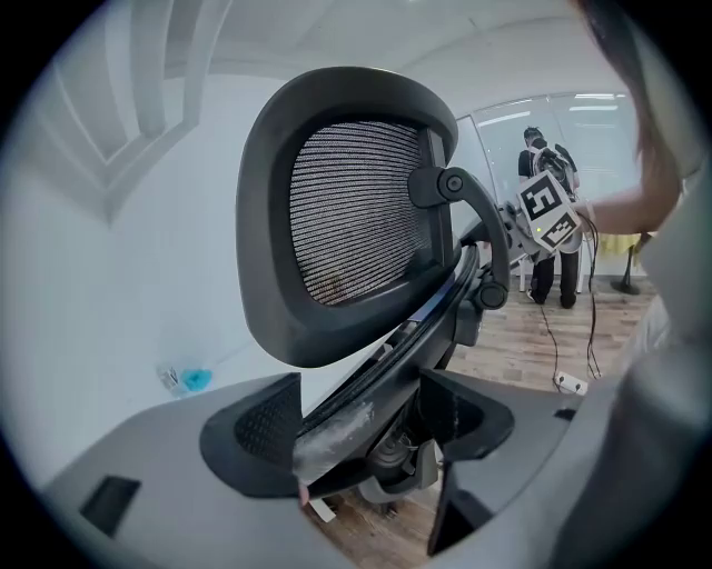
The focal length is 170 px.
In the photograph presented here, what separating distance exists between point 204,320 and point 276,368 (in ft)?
1.377

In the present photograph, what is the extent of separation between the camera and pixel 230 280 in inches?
26.79

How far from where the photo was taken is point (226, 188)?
0.626 meters

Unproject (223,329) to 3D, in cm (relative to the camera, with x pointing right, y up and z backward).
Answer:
(-63.6, -20.5, -65.4)

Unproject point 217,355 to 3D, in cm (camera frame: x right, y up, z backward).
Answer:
(-66.9, -32.9, -62.8)

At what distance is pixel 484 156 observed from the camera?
5.038ft

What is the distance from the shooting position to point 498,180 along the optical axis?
1627 mm

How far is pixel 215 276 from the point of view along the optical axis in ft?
2.071

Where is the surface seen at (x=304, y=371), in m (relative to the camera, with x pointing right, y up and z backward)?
(-0.168, -0.269, -0.479)

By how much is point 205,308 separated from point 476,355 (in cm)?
177.8

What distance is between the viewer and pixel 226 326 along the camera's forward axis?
66.5cm

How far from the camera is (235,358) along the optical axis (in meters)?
0.662

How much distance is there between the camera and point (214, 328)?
625 millimetres

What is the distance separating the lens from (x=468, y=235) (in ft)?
0.936
